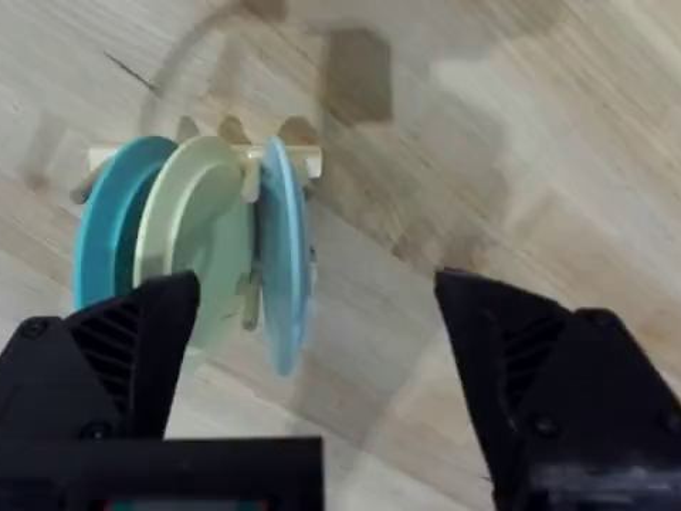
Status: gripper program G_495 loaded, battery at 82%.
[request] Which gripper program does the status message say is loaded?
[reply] The loaded gripper program is G_495.
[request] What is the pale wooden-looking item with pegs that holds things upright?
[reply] A dish rack
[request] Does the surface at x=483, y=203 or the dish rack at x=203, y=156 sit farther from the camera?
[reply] the surface at x=483, y=203
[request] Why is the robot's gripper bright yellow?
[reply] The gripper isn't yellow; it is black.
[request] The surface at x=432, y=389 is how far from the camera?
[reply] 0.379 m
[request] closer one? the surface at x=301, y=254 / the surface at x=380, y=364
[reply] the surface at x=301, y=254
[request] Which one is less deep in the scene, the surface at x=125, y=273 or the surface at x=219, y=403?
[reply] the surface at x=125, y=273
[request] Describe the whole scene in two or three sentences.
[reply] Three plates in blue and pale cream-green tones stand upright in a small, light-coloured rack. The rack sits on a light wood-grain surface with soft shadows across it. Two black gripper fingers reach in from the bottom of the view.
